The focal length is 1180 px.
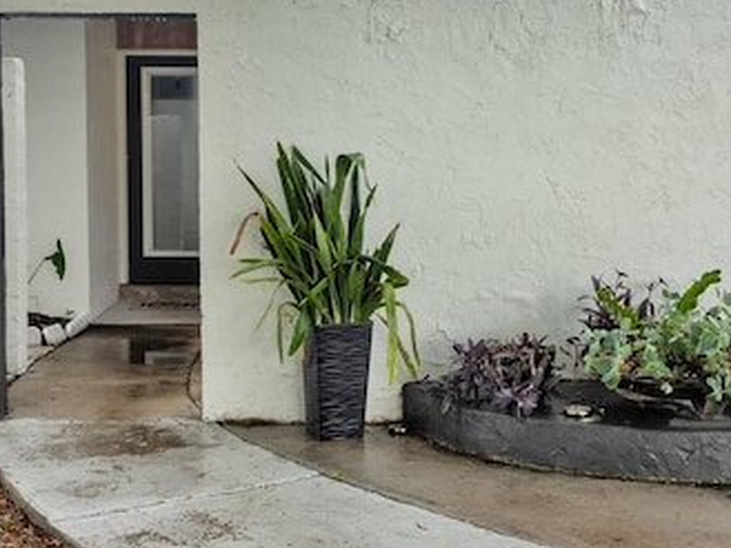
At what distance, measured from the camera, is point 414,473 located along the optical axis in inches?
188

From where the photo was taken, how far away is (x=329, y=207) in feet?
17.3

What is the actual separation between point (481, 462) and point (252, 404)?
4.07 feet

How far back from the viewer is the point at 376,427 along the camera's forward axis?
5.60 m

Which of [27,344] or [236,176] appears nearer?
[236,176]

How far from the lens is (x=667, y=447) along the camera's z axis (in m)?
4.67

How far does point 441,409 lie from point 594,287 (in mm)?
974

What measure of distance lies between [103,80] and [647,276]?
5.18 metres

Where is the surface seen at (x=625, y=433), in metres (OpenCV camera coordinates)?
(1.04, 0.64, 4.71)

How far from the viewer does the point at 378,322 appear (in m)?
5.60

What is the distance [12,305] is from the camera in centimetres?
663

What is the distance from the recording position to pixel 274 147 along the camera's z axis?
5.56m

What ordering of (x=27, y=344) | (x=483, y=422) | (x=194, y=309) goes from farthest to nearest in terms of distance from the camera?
1. (x=194, y=309)
2. (x=27, y=344)
3. (x=483, y=422)

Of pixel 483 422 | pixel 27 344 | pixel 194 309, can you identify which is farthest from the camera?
pixel 194 309

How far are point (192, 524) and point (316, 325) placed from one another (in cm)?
138

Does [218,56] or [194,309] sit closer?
[218,56]

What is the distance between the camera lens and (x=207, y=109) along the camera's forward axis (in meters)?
5.52

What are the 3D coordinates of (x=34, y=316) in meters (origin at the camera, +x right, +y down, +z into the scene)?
(-2.18, 0.28, 7.76)

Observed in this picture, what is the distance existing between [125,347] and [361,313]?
2.90 meters

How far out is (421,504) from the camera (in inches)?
171

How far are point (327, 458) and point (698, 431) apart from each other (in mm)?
1532

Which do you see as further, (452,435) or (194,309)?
(194,309)

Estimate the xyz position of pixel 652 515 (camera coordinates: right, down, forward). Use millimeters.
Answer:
(1032, 872, 4237)
